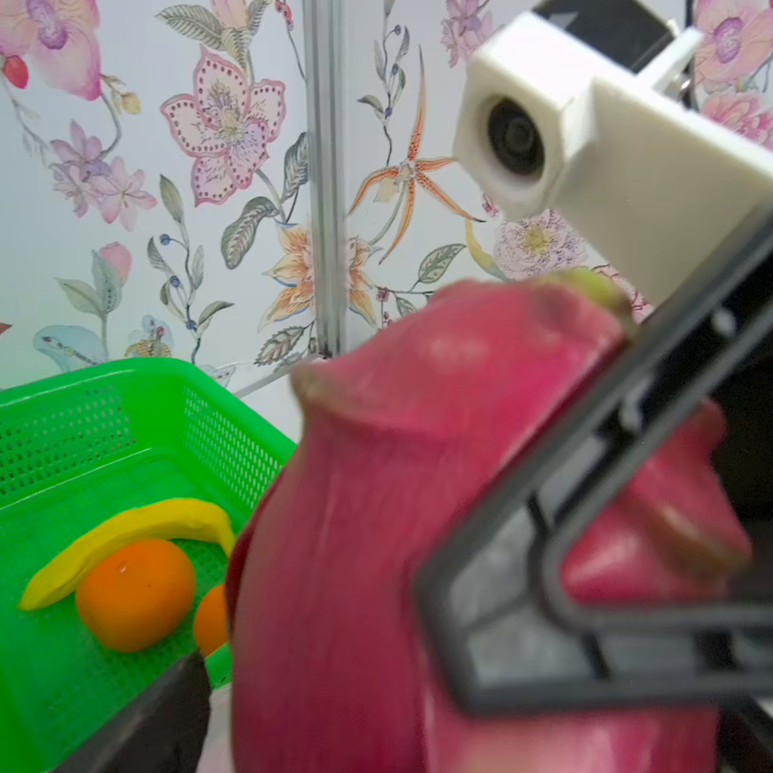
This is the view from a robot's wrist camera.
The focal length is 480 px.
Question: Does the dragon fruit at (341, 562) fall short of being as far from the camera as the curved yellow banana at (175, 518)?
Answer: yes

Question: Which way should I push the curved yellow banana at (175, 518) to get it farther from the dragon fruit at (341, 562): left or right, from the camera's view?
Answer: left

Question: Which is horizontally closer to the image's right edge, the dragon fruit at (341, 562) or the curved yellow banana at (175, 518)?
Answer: the dragon fruit

